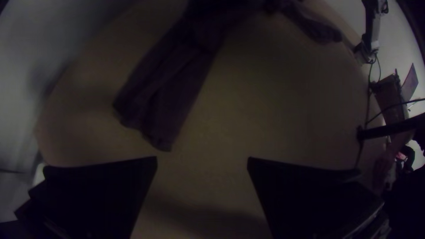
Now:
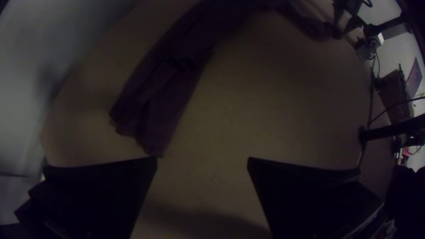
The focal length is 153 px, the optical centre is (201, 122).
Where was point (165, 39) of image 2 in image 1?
[172, 32]
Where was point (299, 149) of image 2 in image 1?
[302, 145]
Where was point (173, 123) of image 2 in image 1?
[181, 115]
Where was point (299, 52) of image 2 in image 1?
[301, 52]
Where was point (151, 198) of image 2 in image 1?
[156, 194]
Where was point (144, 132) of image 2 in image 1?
[151, 125]
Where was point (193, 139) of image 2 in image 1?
[201, 132]
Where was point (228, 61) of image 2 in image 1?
[236, 57]
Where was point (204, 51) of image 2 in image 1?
[212, 46]
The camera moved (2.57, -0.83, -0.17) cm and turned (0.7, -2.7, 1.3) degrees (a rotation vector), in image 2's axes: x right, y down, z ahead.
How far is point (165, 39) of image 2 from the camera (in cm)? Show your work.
Same point in image 1: (172, 32)
Lens distortion: too large to triangulate
Depth ≈ 29.3 cm
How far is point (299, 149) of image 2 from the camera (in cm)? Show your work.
Same point in image 1: (302, 145)
Lens distortion: too large to triangulate
Depth ≈ 24.2 cm
